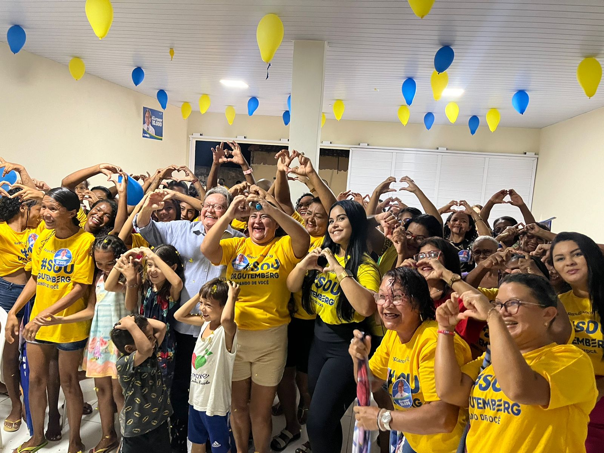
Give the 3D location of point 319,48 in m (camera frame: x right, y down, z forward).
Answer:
(0.17, -1.79, 4.05)

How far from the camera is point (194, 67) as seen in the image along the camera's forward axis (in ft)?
17.8

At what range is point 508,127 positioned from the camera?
26.3ft

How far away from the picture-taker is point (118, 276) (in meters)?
2.10

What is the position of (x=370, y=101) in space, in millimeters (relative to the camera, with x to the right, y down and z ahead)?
(1128, -2049, 6594)

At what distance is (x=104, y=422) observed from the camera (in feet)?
7.45

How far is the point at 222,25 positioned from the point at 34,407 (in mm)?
3479

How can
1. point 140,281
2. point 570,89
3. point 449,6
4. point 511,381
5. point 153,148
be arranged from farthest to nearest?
point 153,148 → point 570,89 → point 449,6 → point 140,281 → point 511,381

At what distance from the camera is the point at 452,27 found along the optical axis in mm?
3578

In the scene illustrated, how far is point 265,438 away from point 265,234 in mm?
1059

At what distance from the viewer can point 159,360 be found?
79.7 inches

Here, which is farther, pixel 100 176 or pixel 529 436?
pixel 100 176

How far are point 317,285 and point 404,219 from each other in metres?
1.16

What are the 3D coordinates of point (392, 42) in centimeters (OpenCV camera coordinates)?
(91, -184, 402)

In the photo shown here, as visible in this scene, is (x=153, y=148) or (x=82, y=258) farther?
(x=153, y=148)

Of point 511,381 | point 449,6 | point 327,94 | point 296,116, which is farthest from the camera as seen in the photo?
point 327,94

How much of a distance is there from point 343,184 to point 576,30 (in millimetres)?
5499

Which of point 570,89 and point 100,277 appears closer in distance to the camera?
point 100,277

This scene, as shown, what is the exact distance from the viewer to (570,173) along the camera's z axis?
665cm

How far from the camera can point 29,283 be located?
2.42 m

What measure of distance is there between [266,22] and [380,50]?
1.50m

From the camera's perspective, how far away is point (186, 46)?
4617mm

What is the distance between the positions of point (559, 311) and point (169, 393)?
1.81 meters
